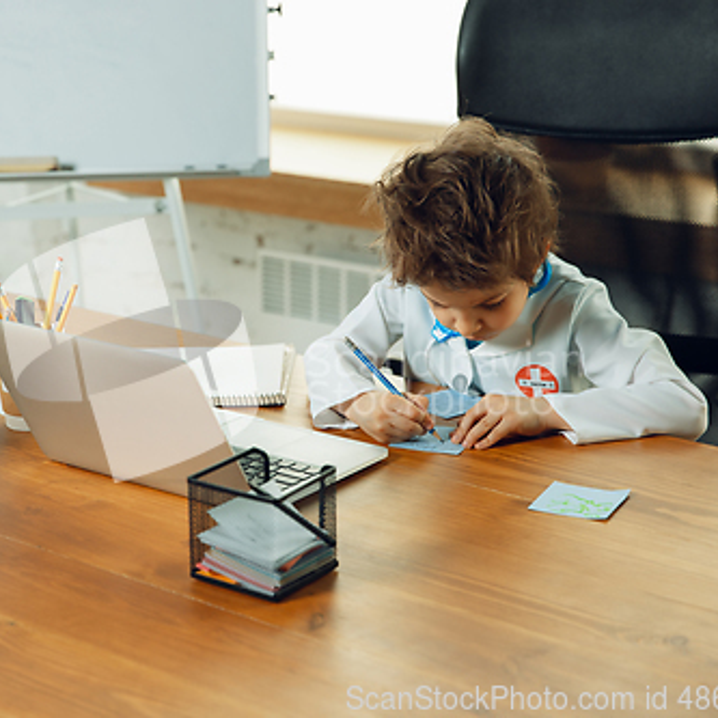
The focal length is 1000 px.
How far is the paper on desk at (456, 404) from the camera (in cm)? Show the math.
Edges: (427, 408), (479, 398)
Actual size parallel to the image plane ≈ 6.9 cm
Apparent size = sqrt((479 - 427)^2 + (408 - 398)^2) = 53 px
Distance from the camera = focal length * actual size / apparent size = 1000 * 6.9 / 53 = 130.2 cm
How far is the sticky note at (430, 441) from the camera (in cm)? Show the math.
Edges: (389, 444), (462, 452)
Actual size parallel to the image plane ≈ 8.6 cm
Apparent size = sqrt((462 - 389)^2 + (452 - 444)^2) = 73 px
Distance from the camera = focal length * actual size / apparent size = 1000 * 8.6 / 73 = 117.8 cm
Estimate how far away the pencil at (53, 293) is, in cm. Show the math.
Edges: (59, 257), (47, 328)
Actual size parallel to the image plane ≈ 8.7 cm
Apparent size = sqrt((59 - 47)^2 + (328 - 257)^2) = 72 px
Distance from the camera = focal length * actual size / apparent size = 1000 * 8.7 / 72 = 120.8 cm
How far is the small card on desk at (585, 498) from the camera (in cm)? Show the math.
Edges: (528, 508), (630, 491)
Actual size parallel to the image plane ≈ 10.4 cm
Apparent size = sqrt((630 - 528)^2 + (508 - 491)^2) = 103 px
Distance from the camera = focal length * actual size / apparent size = 1000 * 10.4 / 103 = 101.0 cm
